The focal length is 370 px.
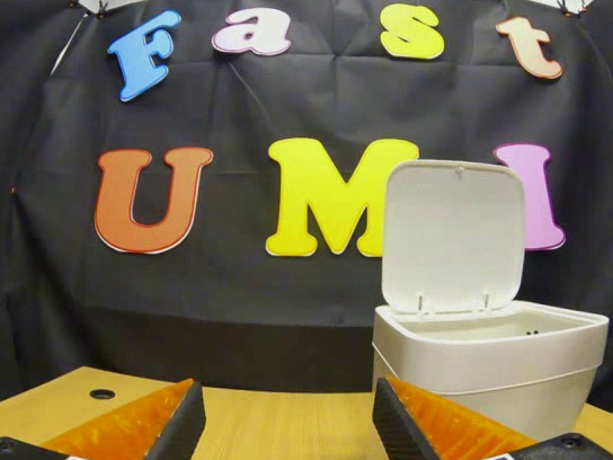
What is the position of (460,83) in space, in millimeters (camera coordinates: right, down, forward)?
(408, -438, 818)

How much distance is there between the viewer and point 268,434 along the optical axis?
47.0 cm

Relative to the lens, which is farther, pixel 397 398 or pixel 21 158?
pixel 21 158

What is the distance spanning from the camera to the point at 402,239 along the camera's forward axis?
1.274 ft

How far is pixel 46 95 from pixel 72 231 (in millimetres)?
491

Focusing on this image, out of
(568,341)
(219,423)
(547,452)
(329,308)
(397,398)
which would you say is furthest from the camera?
(329,308)

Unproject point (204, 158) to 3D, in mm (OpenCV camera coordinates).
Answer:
(-231, -186, 782)

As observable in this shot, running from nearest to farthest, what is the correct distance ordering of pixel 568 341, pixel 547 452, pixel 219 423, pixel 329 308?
pixel 547 452 < pixel 568 341 < pixel 219 423 < pixel 329 308

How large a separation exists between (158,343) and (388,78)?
2.893 feet

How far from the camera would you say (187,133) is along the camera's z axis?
2.617 feet

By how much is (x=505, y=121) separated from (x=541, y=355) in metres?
0.80

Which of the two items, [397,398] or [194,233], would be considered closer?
[397,398]

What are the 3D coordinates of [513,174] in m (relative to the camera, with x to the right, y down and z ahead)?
(0.254, -0.079, 0.386)

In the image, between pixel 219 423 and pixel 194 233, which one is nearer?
pixel 219 423

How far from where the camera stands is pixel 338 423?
0.51 meters

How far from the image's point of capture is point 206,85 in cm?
82.1

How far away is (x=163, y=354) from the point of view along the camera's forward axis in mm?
668

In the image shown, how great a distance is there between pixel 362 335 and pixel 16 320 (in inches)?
32.10

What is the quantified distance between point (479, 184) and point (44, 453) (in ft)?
1.47

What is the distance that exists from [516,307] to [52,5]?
1.43 metres

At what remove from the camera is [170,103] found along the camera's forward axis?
0.81 metres

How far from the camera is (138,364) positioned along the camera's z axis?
0.66 meters

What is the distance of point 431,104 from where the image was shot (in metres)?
0.81
